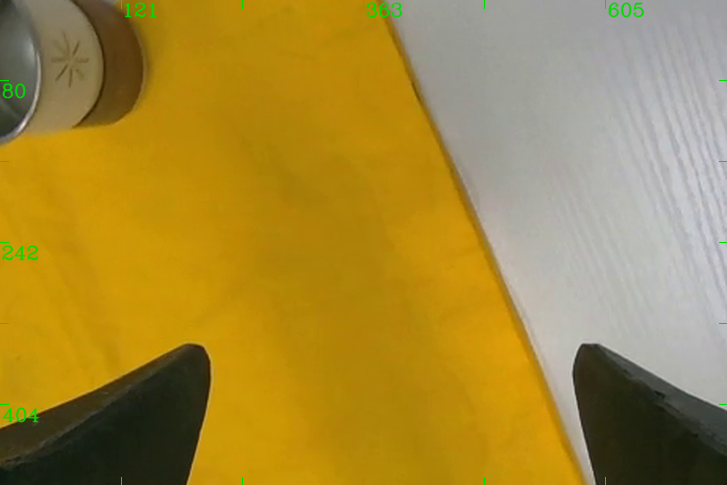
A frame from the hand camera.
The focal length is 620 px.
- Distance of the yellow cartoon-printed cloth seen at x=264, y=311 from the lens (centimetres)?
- 35.7cm
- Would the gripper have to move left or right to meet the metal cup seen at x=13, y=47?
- left
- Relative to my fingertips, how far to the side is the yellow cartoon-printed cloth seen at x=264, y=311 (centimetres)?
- 7.7cm to the left
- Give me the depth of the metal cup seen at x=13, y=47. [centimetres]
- 31.0cm
